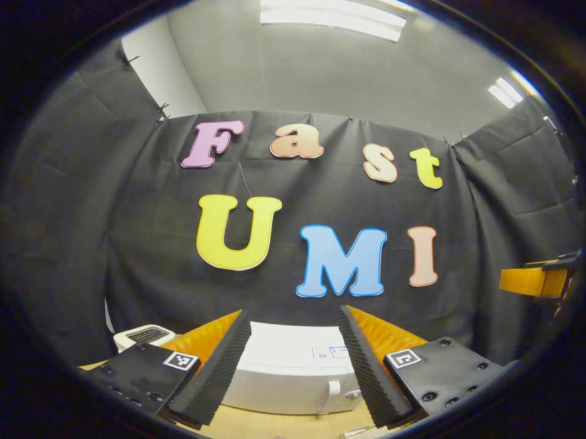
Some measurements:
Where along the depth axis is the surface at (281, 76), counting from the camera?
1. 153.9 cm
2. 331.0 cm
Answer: 1
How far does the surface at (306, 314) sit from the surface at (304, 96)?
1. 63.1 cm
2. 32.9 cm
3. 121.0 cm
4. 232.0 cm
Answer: 4
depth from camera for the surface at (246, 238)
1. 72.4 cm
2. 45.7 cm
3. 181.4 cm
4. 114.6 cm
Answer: 1
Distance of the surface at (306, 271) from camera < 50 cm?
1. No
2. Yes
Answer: 1
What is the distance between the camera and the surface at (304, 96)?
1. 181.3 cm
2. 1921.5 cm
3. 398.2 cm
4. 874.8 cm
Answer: 1
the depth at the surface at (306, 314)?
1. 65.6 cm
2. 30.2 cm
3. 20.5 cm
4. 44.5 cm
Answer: 1
